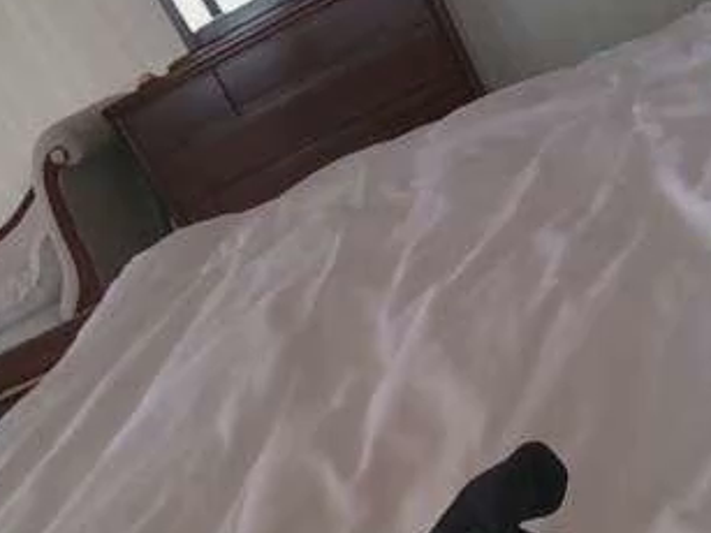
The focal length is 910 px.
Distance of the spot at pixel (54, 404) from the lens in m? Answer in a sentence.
Seen from the camera, the spot at pixel (54, 404) lies at a depth of 1.07m.

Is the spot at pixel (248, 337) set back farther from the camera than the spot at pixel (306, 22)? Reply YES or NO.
NO

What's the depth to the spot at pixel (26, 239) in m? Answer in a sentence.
The estimated depth of the spot at pixel (26, 239) from the camera is 3.65m.

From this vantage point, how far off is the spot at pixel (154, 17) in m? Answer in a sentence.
The distance between the lens and the spot at pixel (154, 17) is 3.48m.

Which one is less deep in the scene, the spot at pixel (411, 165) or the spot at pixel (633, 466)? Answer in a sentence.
Of the spot at pixel (411, 165) and the spot at pixel (633, 466), the lower depth value goes to the spot at pixel (633, 466).

